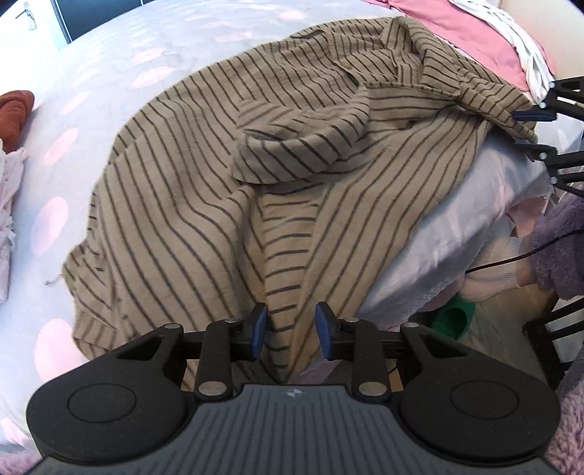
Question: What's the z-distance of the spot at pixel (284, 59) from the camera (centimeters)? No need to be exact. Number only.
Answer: 25

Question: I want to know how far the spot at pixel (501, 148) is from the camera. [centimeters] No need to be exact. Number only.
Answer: 23

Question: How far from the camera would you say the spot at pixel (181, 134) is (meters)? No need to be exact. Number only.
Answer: 0.20

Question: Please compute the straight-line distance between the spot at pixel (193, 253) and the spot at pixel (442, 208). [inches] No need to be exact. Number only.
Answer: 8

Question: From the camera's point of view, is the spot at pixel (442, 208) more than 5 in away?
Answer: Yes.

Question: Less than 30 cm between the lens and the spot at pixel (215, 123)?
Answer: Yes.

